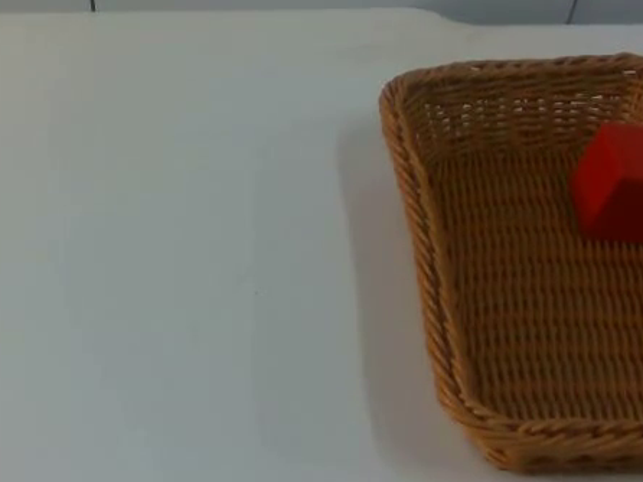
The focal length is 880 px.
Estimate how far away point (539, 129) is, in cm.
60.7
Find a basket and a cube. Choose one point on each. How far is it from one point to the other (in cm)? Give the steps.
Basket: at (420, 246), depth ≈ 48.9 cm
Cube: at (614, 181), depth ≈ 51.8 cm
Offset in the image plane ≈ 12.6 cm
Depth offset = 51.8 - 48.9 = 2.9 cm
Straight-line distance = √(offset in the image plane² + depth offset²) = √(12.6² + 2.9²) = 12.9 cm
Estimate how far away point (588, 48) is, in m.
0.716
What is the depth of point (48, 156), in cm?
63.5
